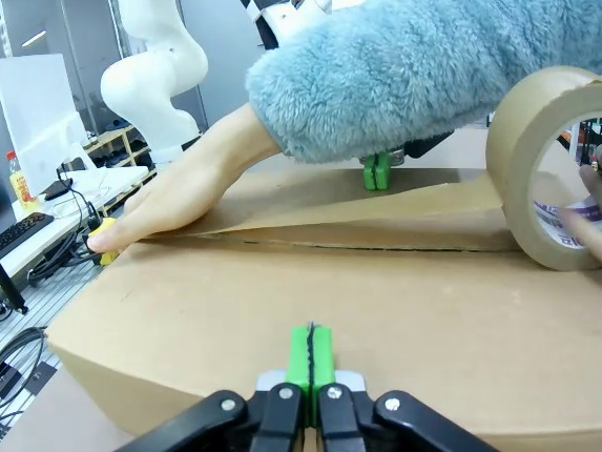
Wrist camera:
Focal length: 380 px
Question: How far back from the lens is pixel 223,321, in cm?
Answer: about 19.5 cm

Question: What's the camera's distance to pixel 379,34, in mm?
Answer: about 202 mm

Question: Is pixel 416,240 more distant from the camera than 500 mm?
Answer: nope

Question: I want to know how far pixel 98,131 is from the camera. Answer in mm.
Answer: about 2906 mm

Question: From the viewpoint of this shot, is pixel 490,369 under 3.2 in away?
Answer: nope

